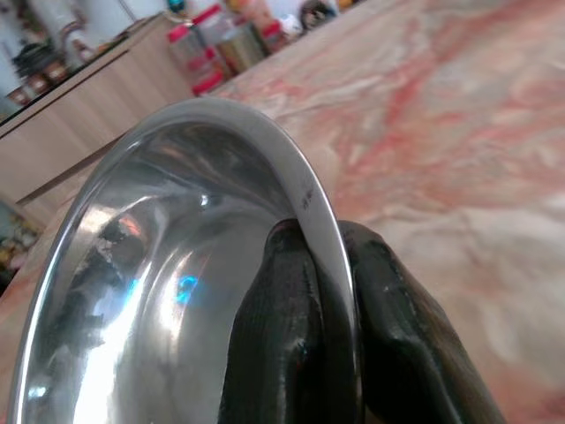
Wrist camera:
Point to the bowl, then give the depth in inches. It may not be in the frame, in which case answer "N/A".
x=177, y=264, 6.3 inches
